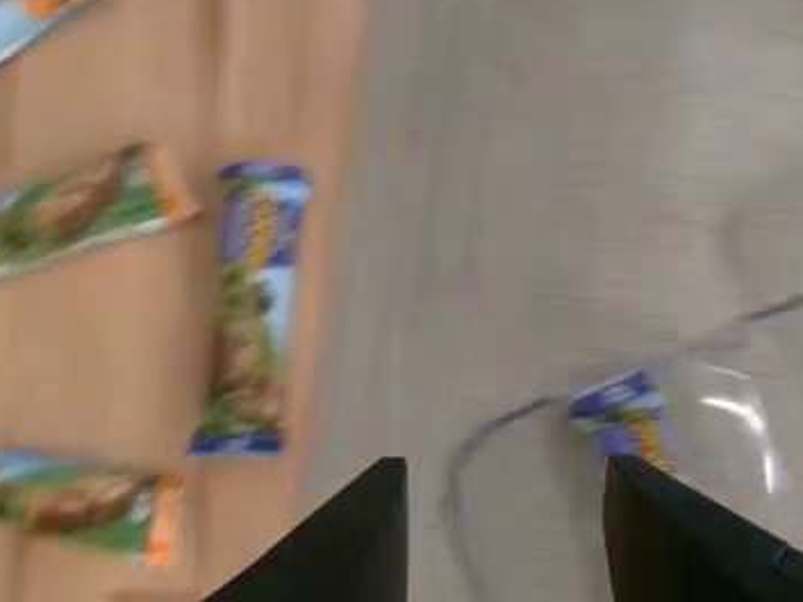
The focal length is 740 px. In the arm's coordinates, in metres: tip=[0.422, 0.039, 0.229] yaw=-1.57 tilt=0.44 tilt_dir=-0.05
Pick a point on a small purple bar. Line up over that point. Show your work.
Small purple bar: at (619, 412)
Spot straight below the gripper: (447, 439)
Error right in the picture ≈ 0.081 m
Error up in the picture ≈ 0.012 m
Picture right, in the arm's axes = (cos(yaw), sin(yaw)) = (cos(-1.57), sin(-1.57)) = (0.001, -1.000)
Picture up, in the arm's axes = (-sin(yaw), cos(yaw)) = (1.000, 0.001)
Move = error right × picture right + error up × picture up = 0.081 × (0.001, -1.000) + 0.012 × (1.000, 0.001) = (0.012, -0.081) m
New position = tip + move = (0.422, 0.039) + (0.012, -0.081) = (0.434, -0.042) m
Length of the move = √(0.012² + (-0.081)²) = 0.082 m
Lined up already (within 0.02 m)? 0.082 ≥ 0.02, so no
